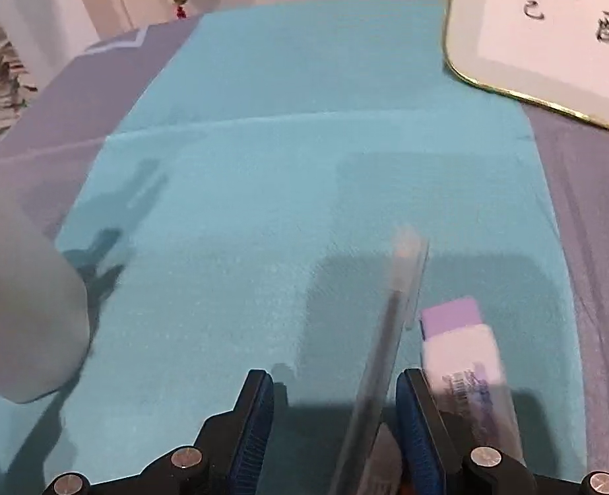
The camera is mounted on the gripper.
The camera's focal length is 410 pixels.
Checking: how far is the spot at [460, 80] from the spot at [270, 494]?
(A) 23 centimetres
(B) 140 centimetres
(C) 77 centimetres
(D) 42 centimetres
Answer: A
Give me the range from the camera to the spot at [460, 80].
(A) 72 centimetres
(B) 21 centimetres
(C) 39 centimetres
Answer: B
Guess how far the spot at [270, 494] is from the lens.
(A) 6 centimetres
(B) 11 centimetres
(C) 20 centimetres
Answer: B
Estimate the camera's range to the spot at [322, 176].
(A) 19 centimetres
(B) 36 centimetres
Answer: A
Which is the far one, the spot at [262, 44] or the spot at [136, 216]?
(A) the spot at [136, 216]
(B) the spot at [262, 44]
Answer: B
